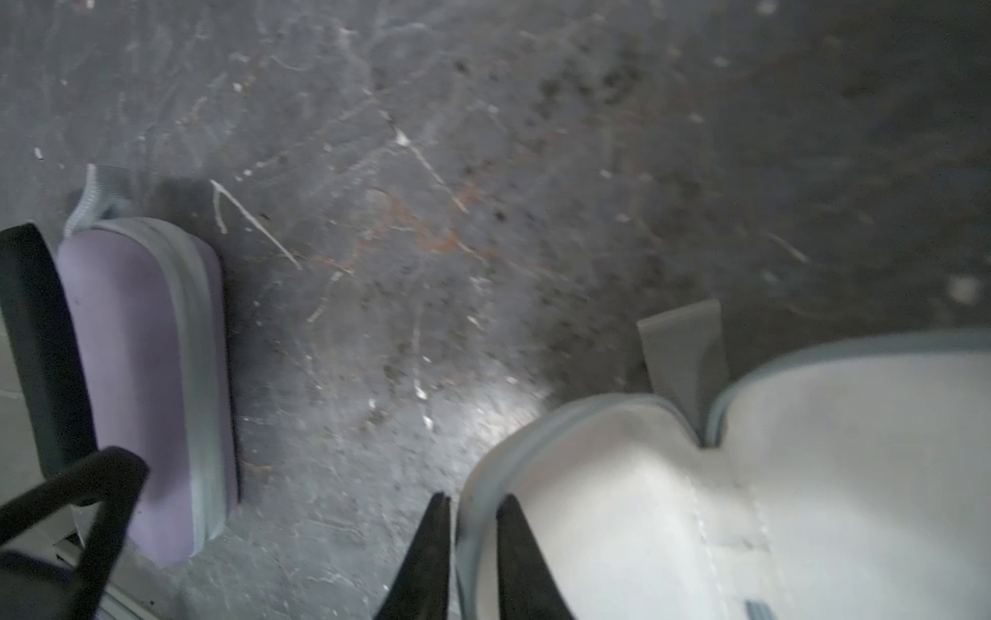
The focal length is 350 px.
The cream sleeve at 830,456: lateral and vertical shift needed to align the TCP, in centimetres?
=> Right 9.6 centimetres / up 1.2 centimetres.
I need the approach-axis distance from the fingertips to the cream sleeve at 830,456. Answer in centimetres.
=> 0.6 centimetres.
